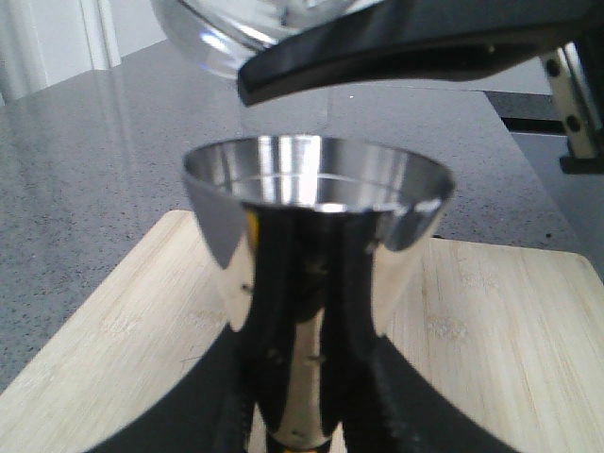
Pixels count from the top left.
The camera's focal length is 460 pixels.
Input: Looking at this photo, what's the depth of point 24,356?
(A) 240 mm (B) 391 mm (C) 147 mm (D) 637 mm
Output: (A) 240 mm
Input: What's the z-distance of point 62,400 from the camera?
(A) 602 mm (B) 343 mm (C) 196 mm (D) 1056 mm
Output: (C) 196 mm
Input: I'd like the distance from the camera to point 407,319.
(A) 148 mm (B) 240 mm (C) 91 mm (D) 56 mm
Output: (B) 240 mm
Input: Can you tell how far point 98,293 is from the camera?
(A) 77 mm (B) 256 mm (C) 140 mm
Output: (B) 256 mm
